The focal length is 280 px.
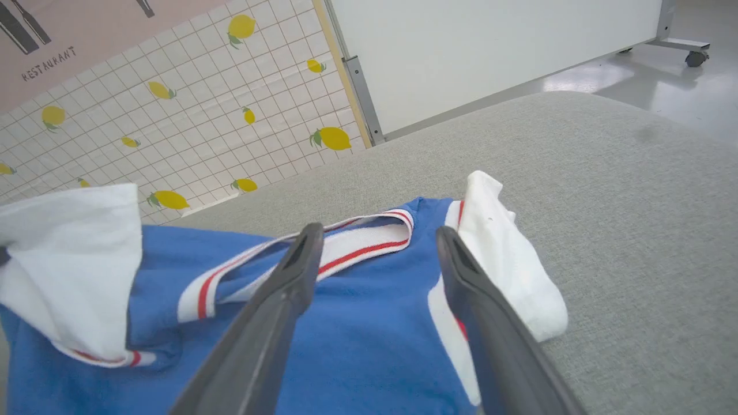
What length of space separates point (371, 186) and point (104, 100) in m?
0.866

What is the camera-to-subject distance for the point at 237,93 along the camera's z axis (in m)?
0.771

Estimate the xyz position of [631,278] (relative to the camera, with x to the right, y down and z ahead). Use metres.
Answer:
(0.152, 0.042, 0.160)

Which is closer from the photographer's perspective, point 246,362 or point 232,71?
point 246,362

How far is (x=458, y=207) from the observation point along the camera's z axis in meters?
0.220

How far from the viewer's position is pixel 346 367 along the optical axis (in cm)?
15.7

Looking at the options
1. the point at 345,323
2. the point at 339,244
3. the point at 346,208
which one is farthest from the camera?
the point at 346,208

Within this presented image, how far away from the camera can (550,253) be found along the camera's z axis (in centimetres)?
18.7

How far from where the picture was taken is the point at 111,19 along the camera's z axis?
0.638m

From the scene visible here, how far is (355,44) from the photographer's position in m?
0.891

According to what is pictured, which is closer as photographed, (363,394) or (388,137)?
(363,394)

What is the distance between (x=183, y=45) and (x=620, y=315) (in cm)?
93.0

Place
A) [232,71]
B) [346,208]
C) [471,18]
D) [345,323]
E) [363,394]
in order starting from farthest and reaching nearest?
[471,18]
[232,71]
[346,208]
[345,323]
[363,394]

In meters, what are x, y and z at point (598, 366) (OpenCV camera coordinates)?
(0.113, 0.079, 0.136)

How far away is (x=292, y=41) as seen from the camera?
0.718 meters

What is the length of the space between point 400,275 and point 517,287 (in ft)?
0.239

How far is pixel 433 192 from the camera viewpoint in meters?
0.270

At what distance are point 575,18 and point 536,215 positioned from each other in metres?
1.112

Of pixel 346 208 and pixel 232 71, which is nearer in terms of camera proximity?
pixel 346 208

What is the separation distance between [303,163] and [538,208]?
78.5 centimetres

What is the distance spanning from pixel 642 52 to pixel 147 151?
70.25 inches

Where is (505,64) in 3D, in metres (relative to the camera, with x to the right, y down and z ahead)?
(0.479, -0.495, 0.989)

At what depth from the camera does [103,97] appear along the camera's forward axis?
2.383 feet
